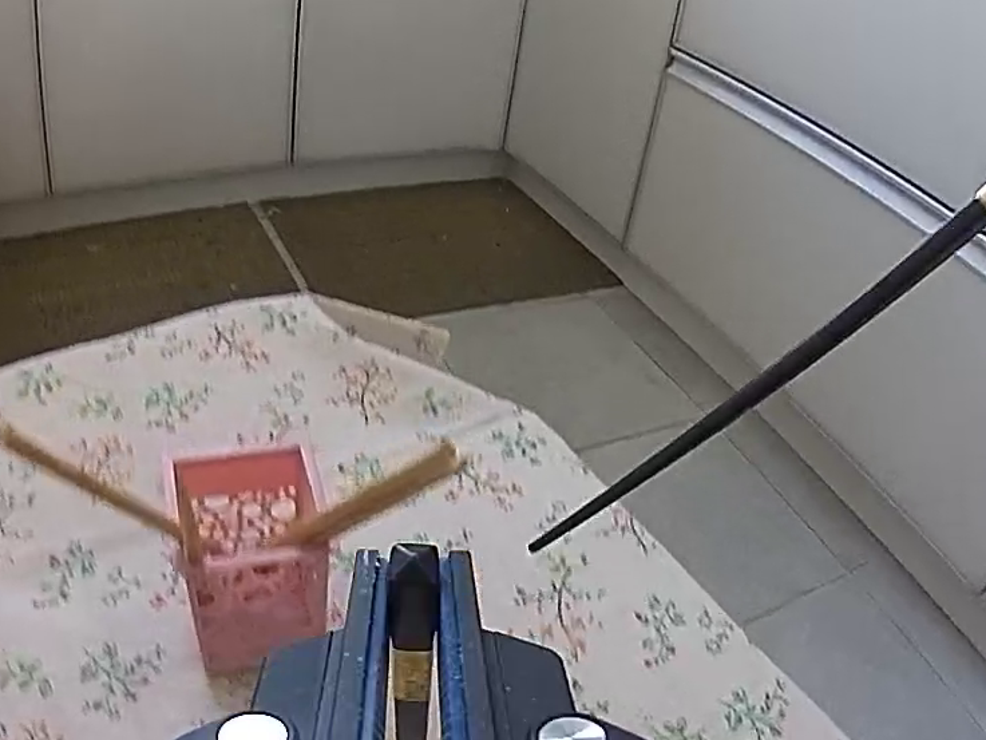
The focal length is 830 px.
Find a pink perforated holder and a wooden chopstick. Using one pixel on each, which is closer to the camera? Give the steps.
Pink perforated holder: at (252, 597), depth ≈ 37.7 cm
Wooden chopstick: at (154, 518), depth ≈ 33.8 cm
Compare the depths: 33.8 < 37.7
Closer: wooden chopstick
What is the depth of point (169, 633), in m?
0.429
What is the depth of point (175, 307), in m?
1.124
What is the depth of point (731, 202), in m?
0.991
